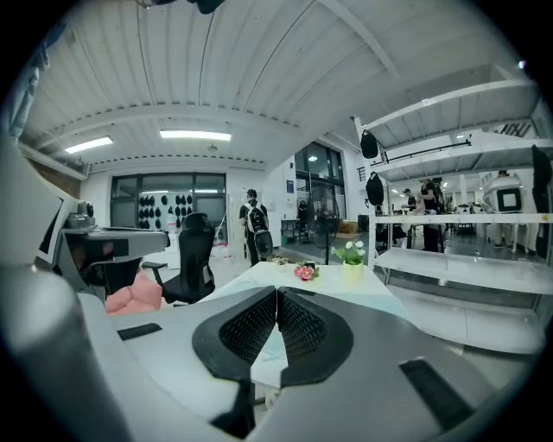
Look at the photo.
1. Say whether the surface at (252, 293) sits closer to the lens than the towel at (380, 304) does.
Yes.
2. Say whether the surface at (348, 184) sits closer to the lens than the surface at (222, 222) does.
No.
3. Say whether the surface at (276, 130) sits closer to the lens than the surface at (287, 158) does.
Yes.
4. Say whether the surface at (233, 226) sits closer to the lens than the surface at (320, 133) does.
No.
5. Estimate, in the real 3D scene, the distance from the surface at (348, 184) to the towel at (380, 304). Measure in m.
6.68
